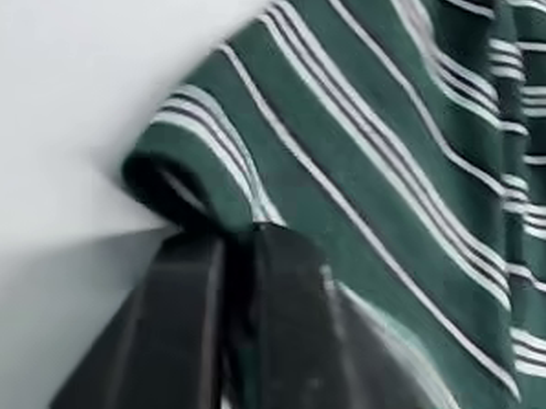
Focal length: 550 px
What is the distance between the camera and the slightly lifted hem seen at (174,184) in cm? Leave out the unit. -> 9
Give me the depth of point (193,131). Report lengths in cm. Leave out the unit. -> 9
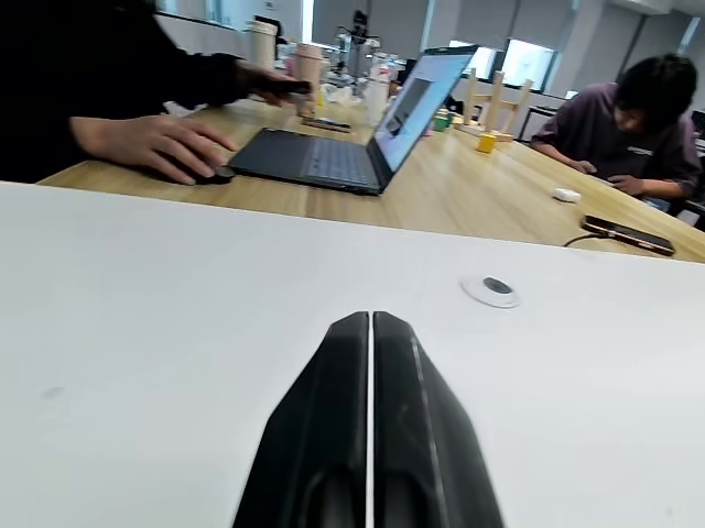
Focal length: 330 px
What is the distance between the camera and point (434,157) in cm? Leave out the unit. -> 73
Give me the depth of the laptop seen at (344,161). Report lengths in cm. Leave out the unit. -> 57
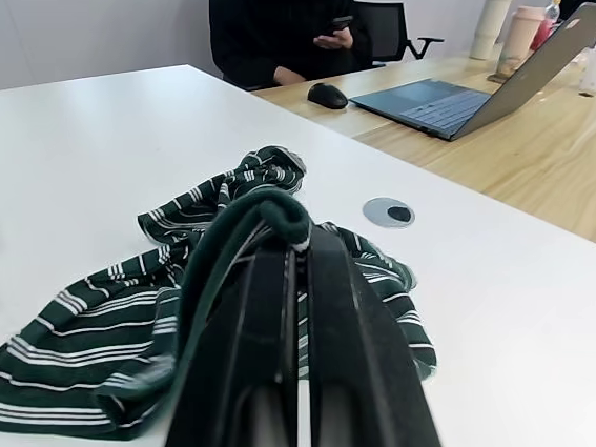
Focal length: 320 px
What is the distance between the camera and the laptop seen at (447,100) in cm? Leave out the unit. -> 75
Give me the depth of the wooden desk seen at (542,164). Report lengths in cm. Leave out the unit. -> 51
